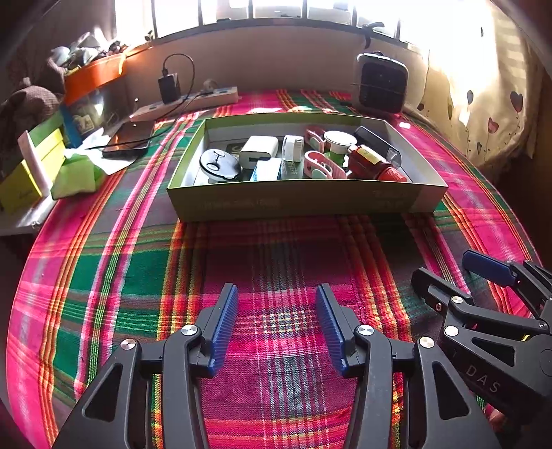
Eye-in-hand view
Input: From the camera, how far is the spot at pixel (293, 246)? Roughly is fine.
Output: 148 mm.
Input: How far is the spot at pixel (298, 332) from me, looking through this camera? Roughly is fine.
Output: 111 mm.
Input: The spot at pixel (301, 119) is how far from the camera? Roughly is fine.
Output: 235 mm.
